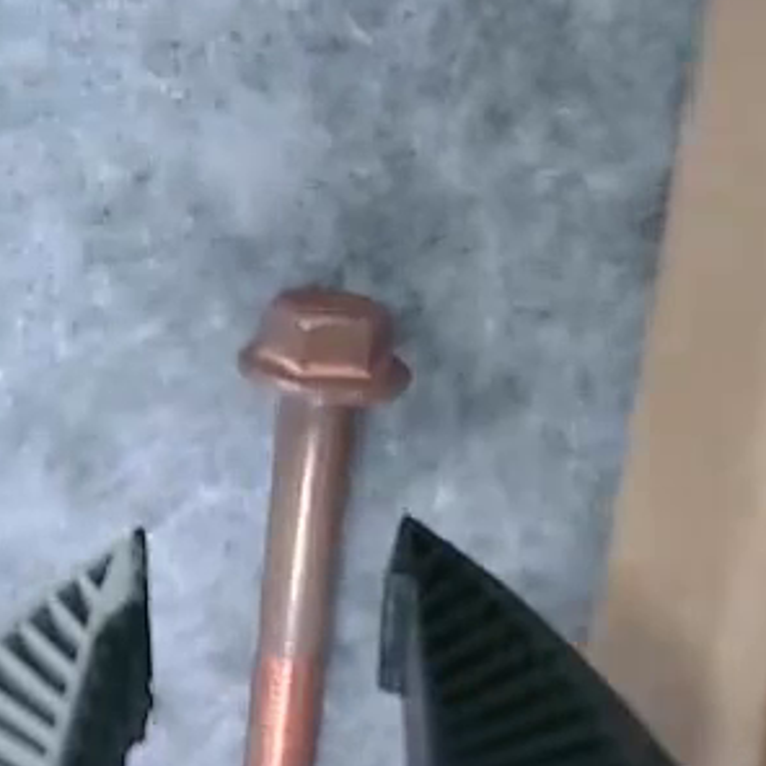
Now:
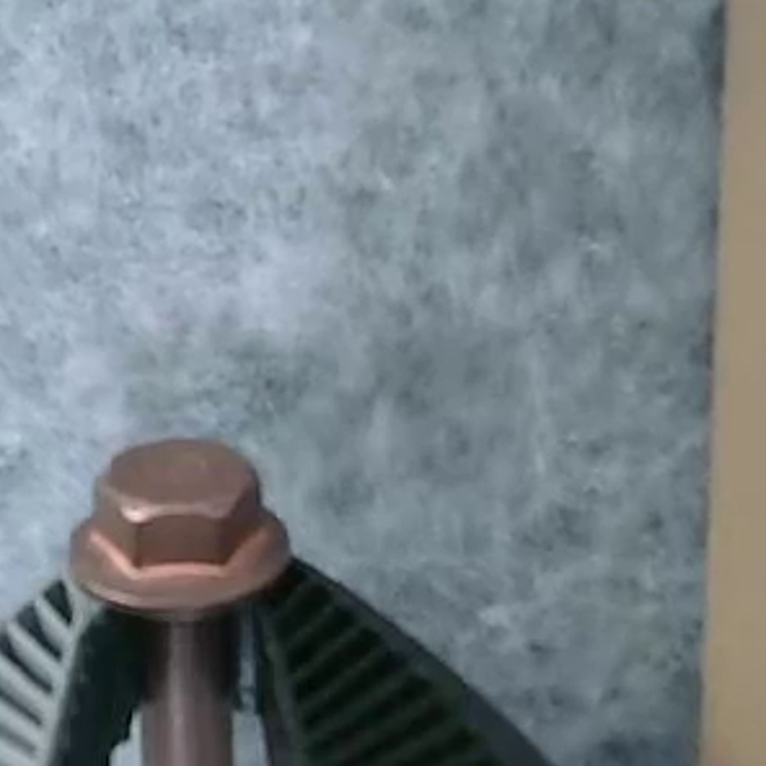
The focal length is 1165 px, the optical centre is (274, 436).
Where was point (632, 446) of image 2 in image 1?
[577, 313]
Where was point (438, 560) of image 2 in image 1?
[385, 415]
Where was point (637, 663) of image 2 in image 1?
[559, 509]
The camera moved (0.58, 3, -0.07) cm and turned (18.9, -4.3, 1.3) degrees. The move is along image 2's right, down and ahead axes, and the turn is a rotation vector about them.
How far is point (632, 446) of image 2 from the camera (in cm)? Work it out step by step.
In image 1: (577, 313)
Lens distortion: small
Without the rotation = (577, 313) rotated by (-18.9, 4.3, -1.3) degrees = (681, 696)
Shift in y = 696 - 446 = 250 px
Pixels from centre = 696 - 436 = 260 px
Depth = (focal length × move down - pixels from centre × move ahead) / shift = (1165 × 3 - 260 × (-0.07)) / 250 = (3495 - (-18.2)) / 250 = 3513.2 / 250 = 14.1 cm
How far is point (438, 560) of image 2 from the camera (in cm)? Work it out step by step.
In image 1: (385, 415)
Lens distortion: small
Without the rotation = (385, 415) rotated by (-18.9, 4.3, -1.3) degrees = (487, 810)
Shift in y = 810 - 560 = 250 px
Pixels from centre = 810 - 436 = 374 px
Depth = (focal length × move down - pixels from centre × move ahead) / shift = (1165 × 3 - 374 × (-0.07)) / 250 = (3495 - (-26.18)) / 250 = 3521.18 / 250 = 14.1 cm
